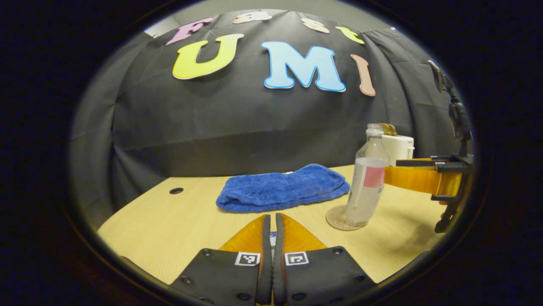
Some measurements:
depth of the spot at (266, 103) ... 0.504 meters
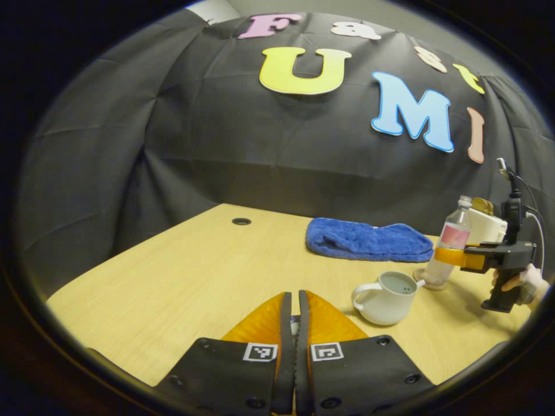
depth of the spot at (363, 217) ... 0.624 meters
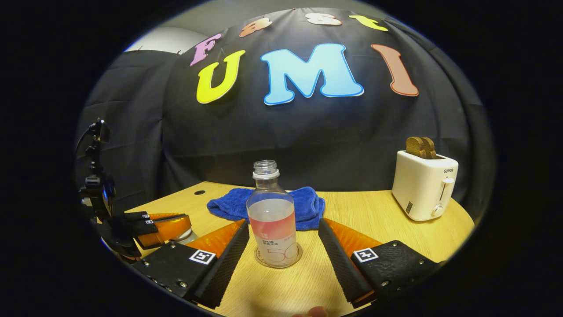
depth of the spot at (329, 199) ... 0.423 meters
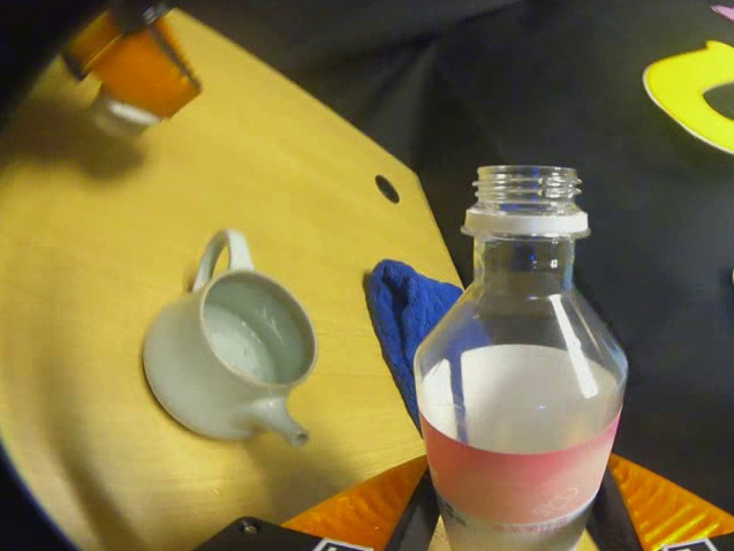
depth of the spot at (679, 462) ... 0.266 meters
